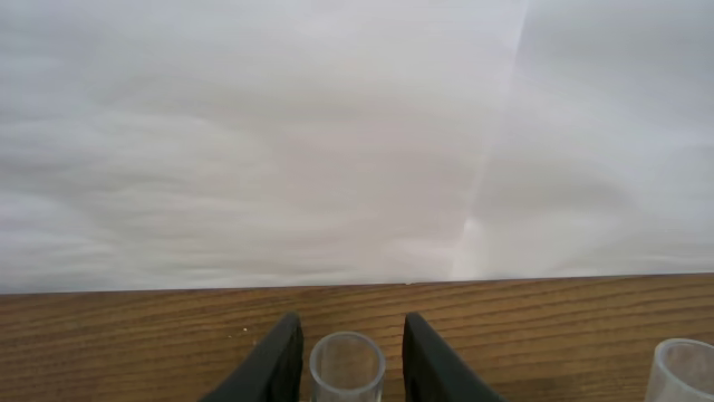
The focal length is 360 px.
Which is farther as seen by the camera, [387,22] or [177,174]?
[177,174]

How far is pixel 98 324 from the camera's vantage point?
0.804 ft

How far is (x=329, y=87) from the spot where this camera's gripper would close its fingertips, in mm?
130

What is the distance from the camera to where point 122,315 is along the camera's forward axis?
9.89 inches

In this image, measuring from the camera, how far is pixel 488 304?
10.39 inches

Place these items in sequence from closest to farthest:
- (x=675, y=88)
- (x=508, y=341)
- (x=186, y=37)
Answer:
(x=186, y=37)
(x=675, y=88)
(x=508, y=341)

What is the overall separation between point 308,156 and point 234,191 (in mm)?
53

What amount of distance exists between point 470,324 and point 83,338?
0.850 feet

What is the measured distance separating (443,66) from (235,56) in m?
0.10

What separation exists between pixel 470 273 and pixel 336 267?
0.337 ft

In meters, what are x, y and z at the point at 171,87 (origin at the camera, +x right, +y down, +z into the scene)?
(-0.090, -0.058, 0.182)

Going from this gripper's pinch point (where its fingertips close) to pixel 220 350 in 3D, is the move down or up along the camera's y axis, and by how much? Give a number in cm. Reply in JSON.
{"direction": "down", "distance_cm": 5.9}

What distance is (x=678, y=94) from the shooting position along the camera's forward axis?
0.20 metres

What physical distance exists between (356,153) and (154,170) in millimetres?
118

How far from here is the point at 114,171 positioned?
8.23 inches

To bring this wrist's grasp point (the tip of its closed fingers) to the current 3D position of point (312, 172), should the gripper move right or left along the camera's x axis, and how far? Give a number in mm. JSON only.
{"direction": "left", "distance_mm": 22}

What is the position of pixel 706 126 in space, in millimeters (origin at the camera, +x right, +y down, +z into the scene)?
(215, -45, 216)

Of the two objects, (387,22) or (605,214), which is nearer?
(387,22)

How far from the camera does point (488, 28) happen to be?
17.4 cm

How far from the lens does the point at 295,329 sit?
8.6 centimetres

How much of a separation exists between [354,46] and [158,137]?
116 mm

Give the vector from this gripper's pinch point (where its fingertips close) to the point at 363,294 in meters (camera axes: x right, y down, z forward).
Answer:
(0.010, 0.033, 0.171)

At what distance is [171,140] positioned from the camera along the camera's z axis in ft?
0.65

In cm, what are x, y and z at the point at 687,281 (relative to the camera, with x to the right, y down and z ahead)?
(27.1, 6.4, 28.7)

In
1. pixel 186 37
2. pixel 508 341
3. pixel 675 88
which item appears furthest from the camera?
pixel 508 341

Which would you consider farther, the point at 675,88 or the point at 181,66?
the point at 675,88

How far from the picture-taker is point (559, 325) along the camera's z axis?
0.25 meters
